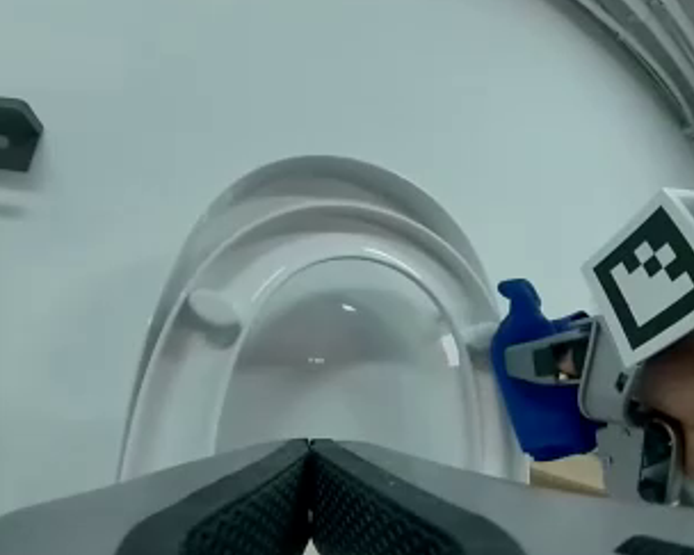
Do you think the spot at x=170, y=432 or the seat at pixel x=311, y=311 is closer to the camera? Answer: The spot at x=170, y=432.
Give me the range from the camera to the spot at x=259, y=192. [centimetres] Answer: ~37.2 centimetres.
